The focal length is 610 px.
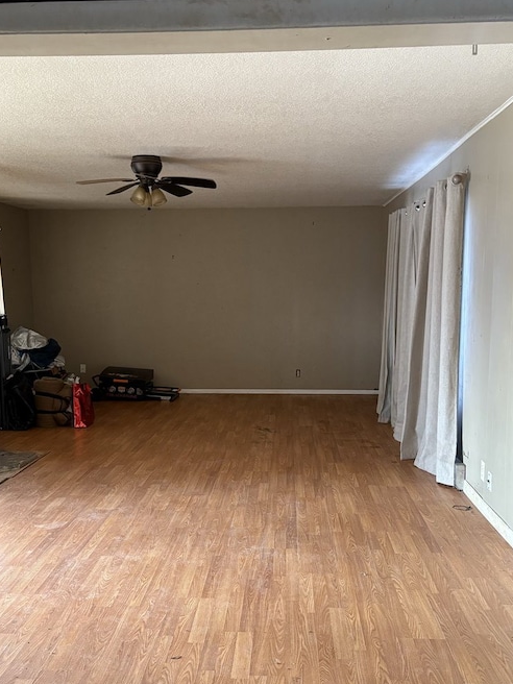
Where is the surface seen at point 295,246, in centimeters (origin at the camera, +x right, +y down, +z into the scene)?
(51, -124, 810)

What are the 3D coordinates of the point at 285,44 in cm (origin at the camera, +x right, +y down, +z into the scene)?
(6, -62, 132)

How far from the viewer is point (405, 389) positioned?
5710 mm

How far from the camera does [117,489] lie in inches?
173

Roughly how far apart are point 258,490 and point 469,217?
7.96 feet

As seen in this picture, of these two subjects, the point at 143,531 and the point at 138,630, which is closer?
the point at 138,630

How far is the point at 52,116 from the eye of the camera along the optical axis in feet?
12.4

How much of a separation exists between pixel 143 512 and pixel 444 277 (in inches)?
104

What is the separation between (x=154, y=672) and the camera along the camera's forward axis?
2.22m

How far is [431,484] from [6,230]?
6.00 meters

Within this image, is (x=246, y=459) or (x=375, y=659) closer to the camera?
(x=375, y=659)

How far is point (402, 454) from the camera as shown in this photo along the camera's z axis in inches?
201

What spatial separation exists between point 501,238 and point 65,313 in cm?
630

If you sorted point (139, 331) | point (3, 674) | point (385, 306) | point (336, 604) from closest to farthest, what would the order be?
point (3, 674), point (336, 604), point (385, 306), point (139, 331)

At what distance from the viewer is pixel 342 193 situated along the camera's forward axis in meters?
6.92

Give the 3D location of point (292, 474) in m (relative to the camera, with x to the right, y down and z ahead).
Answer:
(0.28, 1.04, 4.69)

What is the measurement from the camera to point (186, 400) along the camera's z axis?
7.89 metres

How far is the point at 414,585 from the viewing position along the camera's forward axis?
9.49 ft

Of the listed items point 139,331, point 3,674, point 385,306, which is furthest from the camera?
point 139,331

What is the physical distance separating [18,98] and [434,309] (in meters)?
3.15

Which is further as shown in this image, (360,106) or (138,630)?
(360,106)

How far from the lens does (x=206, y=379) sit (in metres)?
8.33

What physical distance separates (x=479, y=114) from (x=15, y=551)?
374 centimetres
